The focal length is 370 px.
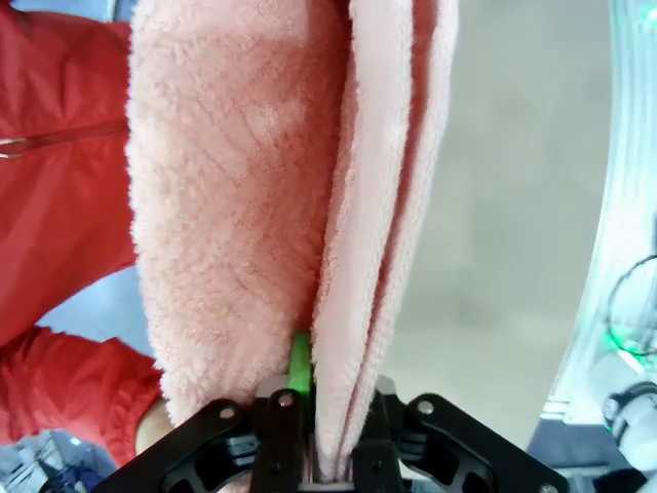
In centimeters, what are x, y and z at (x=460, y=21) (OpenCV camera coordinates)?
(17.3, -30.1, 39.8)

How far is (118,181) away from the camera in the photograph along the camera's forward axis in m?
0.423

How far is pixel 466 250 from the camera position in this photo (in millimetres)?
478

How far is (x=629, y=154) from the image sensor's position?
1.618ft

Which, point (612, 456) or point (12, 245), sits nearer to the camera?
point (12, 245)

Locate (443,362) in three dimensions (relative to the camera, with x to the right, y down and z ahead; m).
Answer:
(0.175, 0.165, 0.526)

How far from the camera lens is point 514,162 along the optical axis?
433 mm

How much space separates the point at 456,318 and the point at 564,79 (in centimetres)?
36.8

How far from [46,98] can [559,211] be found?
63.2 centimetres

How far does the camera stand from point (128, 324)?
1851mm

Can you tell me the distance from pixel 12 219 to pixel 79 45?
205mm

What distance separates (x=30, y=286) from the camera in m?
0.325

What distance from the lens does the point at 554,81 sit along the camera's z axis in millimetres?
390

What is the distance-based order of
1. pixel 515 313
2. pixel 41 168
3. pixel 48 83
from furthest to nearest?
pixel 515 313 > pixel 41 168 > pixel 48 83

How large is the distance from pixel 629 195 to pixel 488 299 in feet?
1.201

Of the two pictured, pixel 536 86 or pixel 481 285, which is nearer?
pixel 536 86

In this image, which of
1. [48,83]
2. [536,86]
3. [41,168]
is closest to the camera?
[48,83]

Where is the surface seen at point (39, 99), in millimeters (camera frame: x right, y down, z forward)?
(-297, -158, 277)

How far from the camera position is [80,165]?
0.359 metres

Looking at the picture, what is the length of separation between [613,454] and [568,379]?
174.5cm

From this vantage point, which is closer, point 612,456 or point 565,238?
point 565,238

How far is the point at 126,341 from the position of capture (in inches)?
74.56

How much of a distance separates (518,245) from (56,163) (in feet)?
1.900
